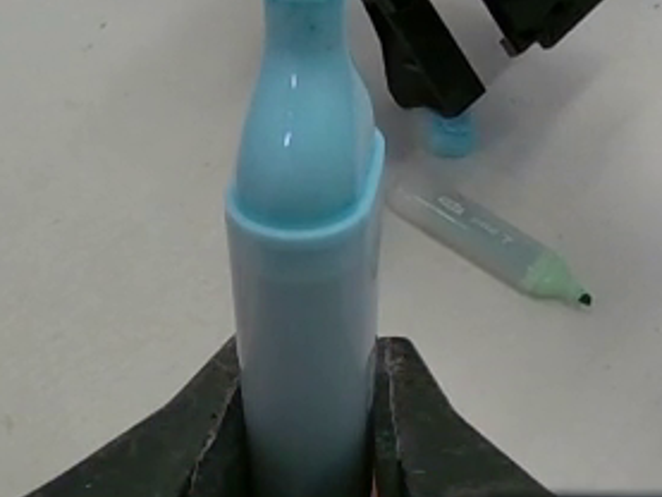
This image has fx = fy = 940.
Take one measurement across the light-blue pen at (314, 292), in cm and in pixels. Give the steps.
Real span: about 1.5 cm
Edges: (236, 289), (377, 295)
Apparent span = sqrt((377 - 236)^2 + (295 - 289)^2) = 141 px
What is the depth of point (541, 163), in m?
0.469
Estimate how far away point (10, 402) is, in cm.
36.3
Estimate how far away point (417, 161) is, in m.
0.457
